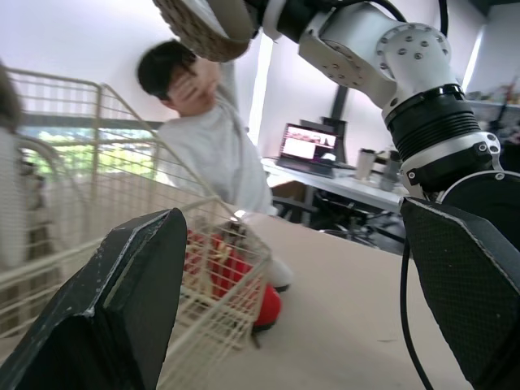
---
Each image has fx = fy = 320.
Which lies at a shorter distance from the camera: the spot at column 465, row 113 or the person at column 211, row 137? the spot at column 465, row 113
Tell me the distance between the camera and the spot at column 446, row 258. 3.0 inches
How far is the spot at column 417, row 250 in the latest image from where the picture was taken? 3.6 inches
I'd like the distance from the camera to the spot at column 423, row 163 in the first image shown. 9.1 inches
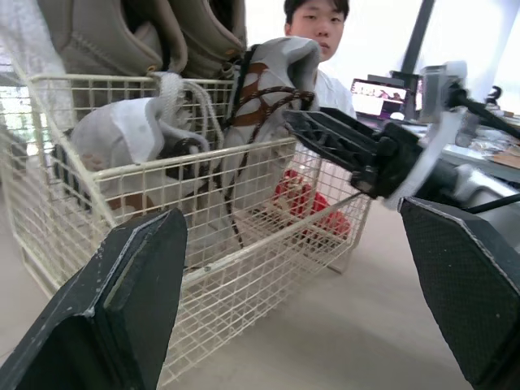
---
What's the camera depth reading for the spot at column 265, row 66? 10.8 inches
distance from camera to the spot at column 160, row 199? 7.8 inches
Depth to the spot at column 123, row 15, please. 8.0 inches
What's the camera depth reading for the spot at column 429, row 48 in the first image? 9.4 inches
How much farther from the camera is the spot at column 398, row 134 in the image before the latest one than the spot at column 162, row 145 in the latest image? 2.3 inches
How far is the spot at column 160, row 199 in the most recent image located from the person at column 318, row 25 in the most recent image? 31.0 inches
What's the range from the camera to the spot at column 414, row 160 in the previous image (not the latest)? 9.3 inches
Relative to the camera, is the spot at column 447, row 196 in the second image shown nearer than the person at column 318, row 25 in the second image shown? yes
